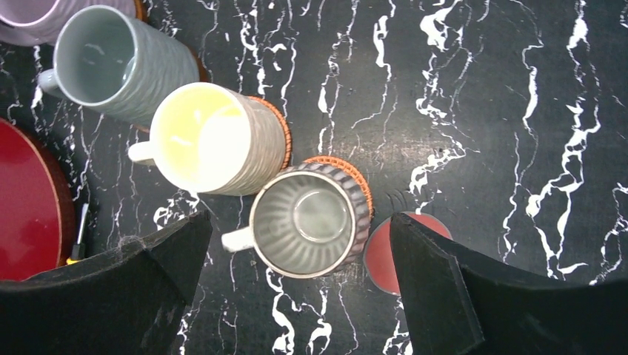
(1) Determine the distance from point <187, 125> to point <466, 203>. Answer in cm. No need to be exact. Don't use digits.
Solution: Twenty-seven centimetres.
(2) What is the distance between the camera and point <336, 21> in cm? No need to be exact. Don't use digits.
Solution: Thirty-three centimetres.
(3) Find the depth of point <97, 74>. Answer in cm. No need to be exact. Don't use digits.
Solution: Thirty-one centimetres.
